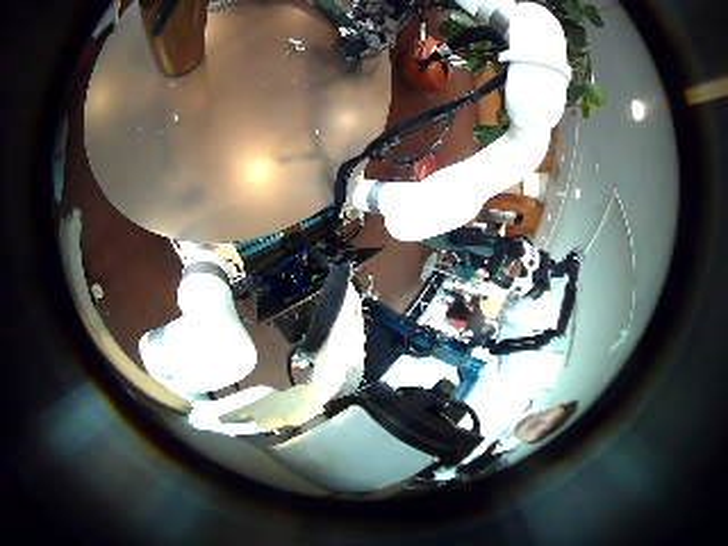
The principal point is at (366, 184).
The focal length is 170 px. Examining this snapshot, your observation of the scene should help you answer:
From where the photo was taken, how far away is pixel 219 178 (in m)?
0.26

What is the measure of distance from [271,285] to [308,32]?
2.245 ft

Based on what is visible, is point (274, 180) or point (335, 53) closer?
point (274, 180)

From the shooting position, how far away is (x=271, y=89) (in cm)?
30.3

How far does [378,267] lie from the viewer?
193.5 centimetres

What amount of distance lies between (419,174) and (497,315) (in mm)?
4567

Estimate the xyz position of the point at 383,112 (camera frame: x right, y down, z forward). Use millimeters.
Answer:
(55, -242, 555)

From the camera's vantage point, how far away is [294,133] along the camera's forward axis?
0.35 meters

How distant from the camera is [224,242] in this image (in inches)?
10.47

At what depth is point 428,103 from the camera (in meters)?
2.33

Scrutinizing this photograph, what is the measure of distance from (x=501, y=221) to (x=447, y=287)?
551.5 cm

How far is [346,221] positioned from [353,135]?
0.28m

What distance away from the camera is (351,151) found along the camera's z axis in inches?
18.71

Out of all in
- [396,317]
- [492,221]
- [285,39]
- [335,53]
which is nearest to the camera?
[285,39]

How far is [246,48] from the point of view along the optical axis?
0.24 meters

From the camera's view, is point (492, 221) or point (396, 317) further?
point (492, 221)

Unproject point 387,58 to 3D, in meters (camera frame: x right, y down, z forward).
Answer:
(0.078, -0.468, 0.545)

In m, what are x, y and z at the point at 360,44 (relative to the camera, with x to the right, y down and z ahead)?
(-0.016, -0.364, 0.369)

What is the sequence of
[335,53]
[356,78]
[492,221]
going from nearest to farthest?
[335,53] → [356,78] → [492,221]

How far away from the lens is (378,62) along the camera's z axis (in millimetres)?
514

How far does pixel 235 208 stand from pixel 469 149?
515.4 centimetres

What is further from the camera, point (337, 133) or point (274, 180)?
point (337, 133)

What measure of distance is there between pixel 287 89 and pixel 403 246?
91.93 inches
